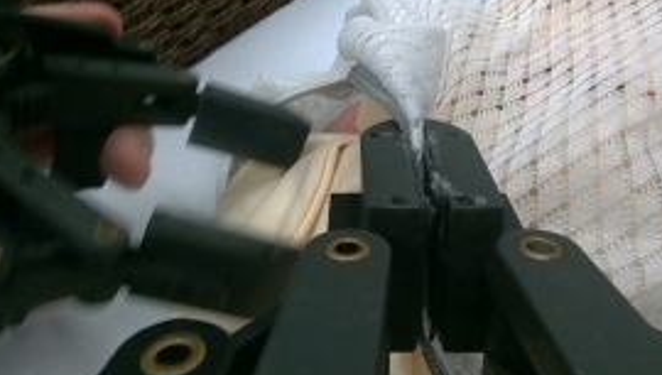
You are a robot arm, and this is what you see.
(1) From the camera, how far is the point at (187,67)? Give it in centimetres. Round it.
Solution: 34 cm.
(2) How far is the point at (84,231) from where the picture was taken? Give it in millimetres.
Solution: 130 mm.
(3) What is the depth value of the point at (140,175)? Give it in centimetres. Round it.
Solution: 18 cm.
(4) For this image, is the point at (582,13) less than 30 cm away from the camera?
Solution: Yep.
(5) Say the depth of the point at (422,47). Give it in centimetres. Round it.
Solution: 16 cm.
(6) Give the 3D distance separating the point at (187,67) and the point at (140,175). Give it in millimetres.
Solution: 175 mm.
